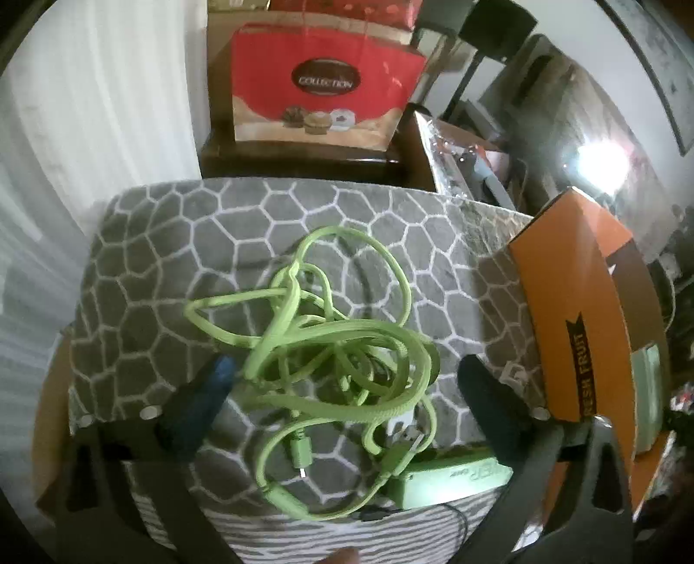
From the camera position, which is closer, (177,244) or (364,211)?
(177,244)

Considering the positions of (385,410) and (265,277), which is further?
(265,277)

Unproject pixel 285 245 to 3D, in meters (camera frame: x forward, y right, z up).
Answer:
(0.177, -0.040, 0.023)

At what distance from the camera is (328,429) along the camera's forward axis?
134mm

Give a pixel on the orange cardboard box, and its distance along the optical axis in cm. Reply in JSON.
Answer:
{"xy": [564, 313], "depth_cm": 16.1}

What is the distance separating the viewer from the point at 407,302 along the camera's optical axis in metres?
0.17

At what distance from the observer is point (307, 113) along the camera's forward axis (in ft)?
1.40

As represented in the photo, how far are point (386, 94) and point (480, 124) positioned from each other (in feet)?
1.73

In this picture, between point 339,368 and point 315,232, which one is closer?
point 339,368

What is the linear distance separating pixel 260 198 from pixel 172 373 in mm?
137

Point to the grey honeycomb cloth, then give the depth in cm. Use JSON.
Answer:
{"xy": [173, 242], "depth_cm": 15.9}

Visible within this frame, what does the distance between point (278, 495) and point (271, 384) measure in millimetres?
63

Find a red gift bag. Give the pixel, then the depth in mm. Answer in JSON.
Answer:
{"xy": [321, 87], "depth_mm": 376}

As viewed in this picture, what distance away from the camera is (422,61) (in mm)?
334

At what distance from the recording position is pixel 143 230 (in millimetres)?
157

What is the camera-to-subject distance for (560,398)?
149mm

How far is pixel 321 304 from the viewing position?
6.33 inches

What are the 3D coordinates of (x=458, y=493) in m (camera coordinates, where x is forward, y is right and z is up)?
(0.109, 0.066, -0.125)

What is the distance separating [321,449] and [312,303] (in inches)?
3.45

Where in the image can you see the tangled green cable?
(334,347)

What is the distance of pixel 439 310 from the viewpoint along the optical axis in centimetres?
18.2

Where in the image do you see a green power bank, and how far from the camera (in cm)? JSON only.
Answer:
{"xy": [451, 477], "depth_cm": 11.3}
